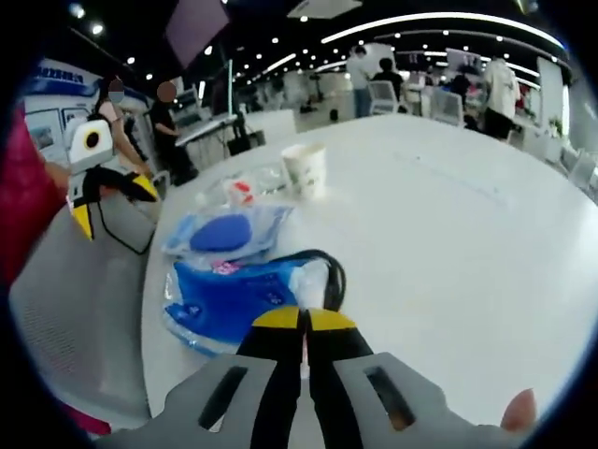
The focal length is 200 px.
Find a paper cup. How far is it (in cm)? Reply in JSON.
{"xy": [304, 161], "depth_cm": 27.9}
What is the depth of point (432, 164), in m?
0.359
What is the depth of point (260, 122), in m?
1.830
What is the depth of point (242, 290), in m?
0.140
